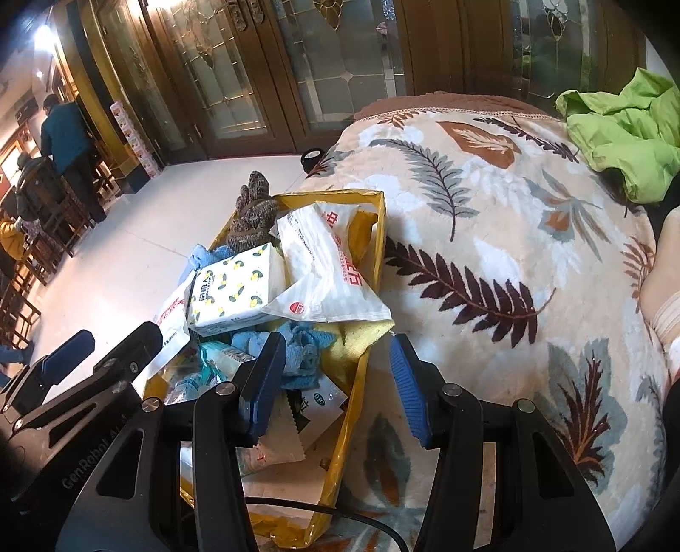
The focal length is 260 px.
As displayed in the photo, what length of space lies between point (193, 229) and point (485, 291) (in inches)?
49.25

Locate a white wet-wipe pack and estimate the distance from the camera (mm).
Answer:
(327, 271), 155 mm

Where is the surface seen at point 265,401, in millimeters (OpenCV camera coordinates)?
(-24, 42, 79)

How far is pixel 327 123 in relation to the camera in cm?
110.2

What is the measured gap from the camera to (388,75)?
0.79 m

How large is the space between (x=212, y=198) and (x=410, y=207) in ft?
4.14

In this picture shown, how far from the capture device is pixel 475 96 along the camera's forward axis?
0.42 m

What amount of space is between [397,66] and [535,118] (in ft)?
2.16

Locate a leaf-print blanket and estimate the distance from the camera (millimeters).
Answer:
[488,254], 224 millimeters

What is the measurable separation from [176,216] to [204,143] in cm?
69.2

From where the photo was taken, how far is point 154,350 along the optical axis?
112 mm

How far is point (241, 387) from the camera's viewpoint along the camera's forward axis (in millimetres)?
79

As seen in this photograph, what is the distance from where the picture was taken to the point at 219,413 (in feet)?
0.21

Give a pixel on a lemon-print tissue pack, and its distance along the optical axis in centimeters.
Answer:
(238, 292), 16.2 centimeters

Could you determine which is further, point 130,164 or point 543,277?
point 130,164

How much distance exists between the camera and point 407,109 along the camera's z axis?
0.44 metres

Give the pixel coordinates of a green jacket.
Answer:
[625, 131]

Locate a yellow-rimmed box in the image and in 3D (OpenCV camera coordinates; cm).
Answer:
[376, 237], at (3.3, -3.3, 21.3)

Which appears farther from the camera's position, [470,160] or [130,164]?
[130,164]

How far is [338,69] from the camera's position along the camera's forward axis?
84.3 centimetres

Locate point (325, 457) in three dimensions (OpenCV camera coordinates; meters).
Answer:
(-0.008, 0.128, 0.153)

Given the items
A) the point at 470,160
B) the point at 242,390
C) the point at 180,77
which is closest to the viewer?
the point at 242,390
